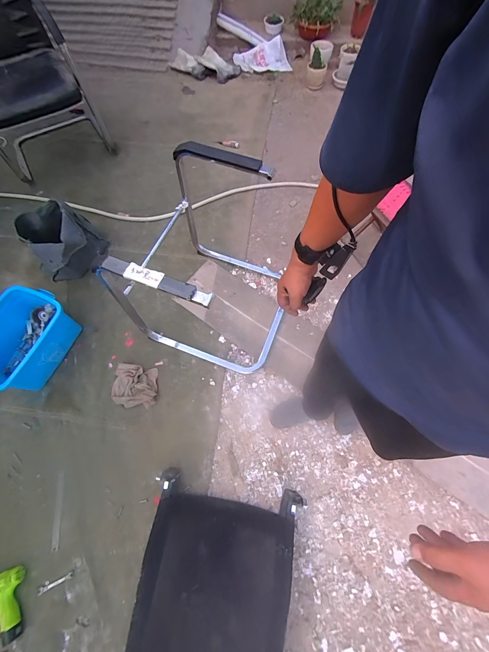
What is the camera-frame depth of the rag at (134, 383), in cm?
115.1
